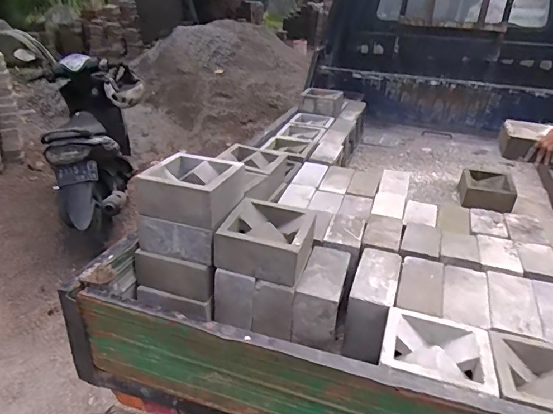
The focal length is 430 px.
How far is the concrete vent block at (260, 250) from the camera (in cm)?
106.7
